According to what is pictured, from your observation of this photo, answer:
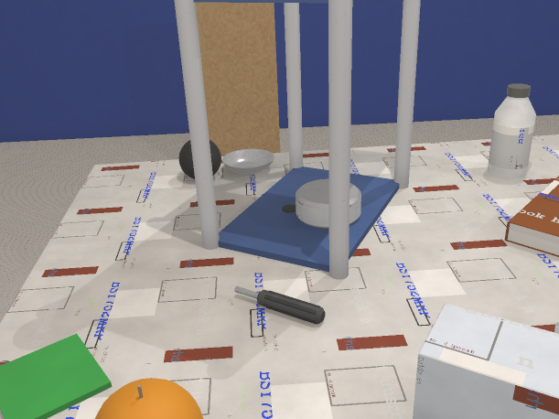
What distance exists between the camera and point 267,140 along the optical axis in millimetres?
2486

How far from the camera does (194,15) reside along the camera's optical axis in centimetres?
58.8

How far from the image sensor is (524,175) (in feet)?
2.842

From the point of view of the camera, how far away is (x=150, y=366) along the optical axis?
523 millimetres

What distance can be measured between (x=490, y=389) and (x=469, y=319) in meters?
0.062

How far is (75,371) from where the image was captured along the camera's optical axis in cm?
51.2

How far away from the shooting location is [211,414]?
46.9 cm

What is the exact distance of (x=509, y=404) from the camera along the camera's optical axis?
0.391 meters

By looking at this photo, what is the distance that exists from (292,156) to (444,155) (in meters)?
0.258

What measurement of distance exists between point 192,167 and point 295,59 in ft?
0.728

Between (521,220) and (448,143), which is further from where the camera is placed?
(448,143)

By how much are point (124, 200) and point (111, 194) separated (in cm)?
3.7

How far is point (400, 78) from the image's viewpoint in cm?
77.9

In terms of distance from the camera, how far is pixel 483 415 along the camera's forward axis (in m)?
0.406

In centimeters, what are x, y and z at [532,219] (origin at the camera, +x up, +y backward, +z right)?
(-1.1, -69.3, 30.2)

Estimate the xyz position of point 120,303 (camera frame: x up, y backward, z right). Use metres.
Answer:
(-0.101, -0.614, -0.172)

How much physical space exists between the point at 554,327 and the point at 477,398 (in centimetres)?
19.6

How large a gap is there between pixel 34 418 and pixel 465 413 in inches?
13.32

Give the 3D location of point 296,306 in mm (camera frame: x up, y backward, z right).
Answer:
(-96, -571, 17)
